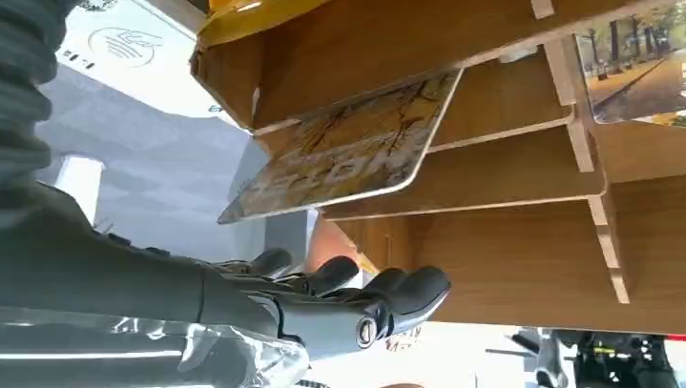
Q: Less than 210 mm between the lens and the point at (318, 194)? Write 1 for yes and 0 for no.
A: 1
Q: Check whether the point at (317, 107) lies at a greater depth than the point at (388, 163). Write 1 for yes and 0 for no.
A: 1
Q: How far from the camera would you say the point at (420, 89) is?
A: 107 mm.
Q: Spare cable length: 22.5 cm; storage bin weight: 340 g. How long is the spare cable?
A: The spare cable is 22.5 cm long.
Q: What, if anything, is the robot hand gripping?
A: The robot hand doesn't appear to be gripping anything.
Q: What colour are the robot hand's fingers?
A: The robot hand's fingers are black.
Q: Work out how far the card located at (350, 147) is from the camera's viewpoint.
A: Somewhere near 98 mm.
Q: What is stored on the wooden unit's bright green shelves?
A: The shelves are brown, not green.
